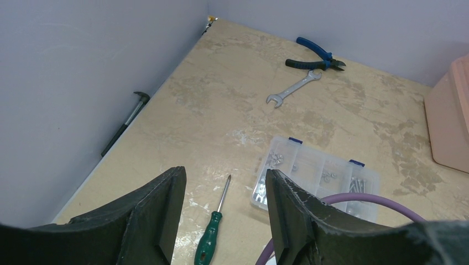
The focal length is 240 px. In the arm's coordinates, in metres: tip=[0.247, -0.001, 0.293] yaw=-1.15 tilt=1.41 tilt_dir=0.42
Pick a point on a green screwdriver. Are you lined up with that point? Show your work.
Green screwdriver: pixel (207, 243)
Going straight down, the gripper lands at: (223, 242)
Offset right in the image: about -0.023 m
Offset up in the image: about -0.004 m
Image right, in the arm's axes = (cos(yaw), sin(yaw)) = (cos(-1.15), sin(-1.15)) = (0.408, -0.913)
Image up, in the arm's axes = (-sin(yaw), cos(yaw)) = (0.913, 0.408)
Move = offset right * image right + offset up * image up = -0.023 * (0.408, -0.913) + (-0.004) * (0.913, 0.408) = (-0.013, 0.019) m
New position = tip + move = (0.247, -0.001) + (-0.013, 0.019) = (0.234, 0.018) m
Distance to move = sqrt((-0.013)^2 + 0.019^2) = 0.023 m
Lined up (within 0.02 m)? 0.023 >= 0.02, so no
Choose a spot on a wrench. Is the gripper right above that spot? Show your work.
Wrench: pixel (279, 96)
Going straight down, the gripper lands at: (223, 242)
Offset right in the image: about 0.117 m
Offset up in the image: about 0.307 m
Image right, in the arm's axes = (cos(yaw), sin(yaw)) = (cos(-1.15), sin(-1.15)) = (0.408, -0.913)
Image up, in the arm's axes = (-sin(yaw), cos(yaw)) = (0.913, 0.408)
Move = offset right * image right + offset up * image up = 0.117 * (0.408, -0.913) + 0.307 * (0.913, 0.408) = (0.328, 0.018) m
New position = tip + move = (0.247, -0.001) + (0.328, 0.018) = (0.575, 0.017) m
Distance to move = sqrt(0.328^2 + 0.018^2) = 0.328 m
Lined up (within 0.02 m)? 0.328 >= 0.02, so no
